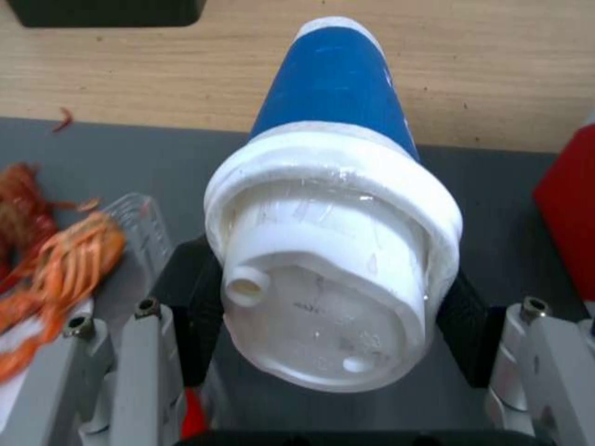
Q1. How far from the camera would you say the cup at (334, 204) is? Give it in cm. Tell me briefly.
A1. The depth of the cup at (334, 204) is 8.1 cm.

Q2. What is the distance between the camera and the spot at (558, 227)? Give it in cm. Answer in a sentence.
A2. The camera is separated from the spot at (558, 227) by 19.7 cm.

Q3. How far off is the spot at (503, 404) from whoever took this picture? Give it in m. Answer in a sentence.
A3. Relative to the camera, the spot at (503, 404) sits at a depth of 0.089 m.

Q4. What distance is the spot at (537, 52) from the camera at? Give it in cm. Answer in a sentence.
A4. The distance between the lens and the spot at (537, 52) is 31.7 cm.

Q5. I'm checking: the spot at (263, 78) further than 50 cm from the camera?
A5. no

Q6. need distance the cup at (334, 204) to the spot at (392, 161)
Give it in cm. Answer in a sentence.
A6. The actual distance between the cup at (334, 204) and the spot at (392, 161) is close to 1.7 cm.

